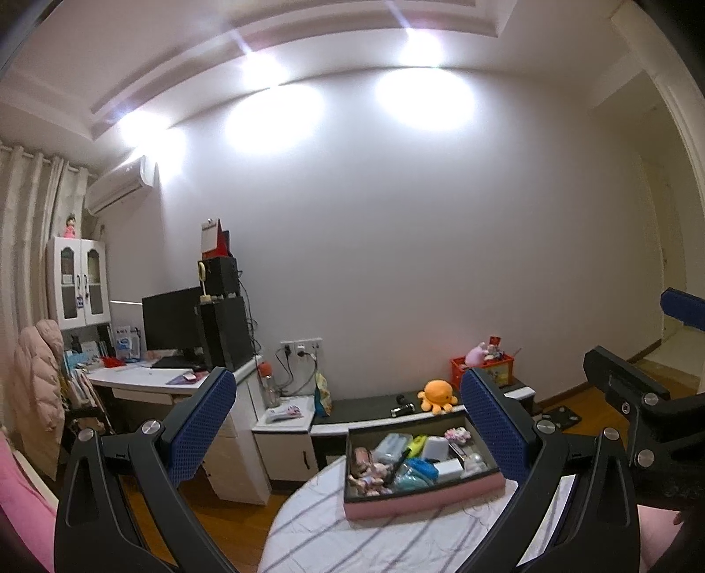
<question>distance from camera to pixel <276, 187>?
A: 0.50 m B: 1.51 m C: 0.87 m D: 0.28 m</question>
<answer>B</answer>
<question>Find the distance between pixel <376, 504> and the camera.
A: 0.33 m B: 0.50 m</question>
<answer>A</answer>
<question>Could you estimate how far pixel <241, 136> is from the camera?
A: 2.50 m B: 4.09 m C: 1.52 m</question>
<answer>C</answer>
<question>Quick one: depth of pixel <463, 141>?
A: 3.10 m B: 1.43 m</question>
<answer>B</answer>
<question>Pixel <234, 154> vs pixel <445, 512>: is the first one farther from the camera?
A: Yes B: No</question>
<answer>A</answer>
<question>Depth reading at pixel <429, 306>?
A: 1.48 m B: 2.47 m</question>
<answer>A</answer>
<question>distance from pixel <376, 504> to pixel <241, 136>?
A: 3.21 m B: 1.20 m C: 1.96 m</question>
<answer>C</answer>
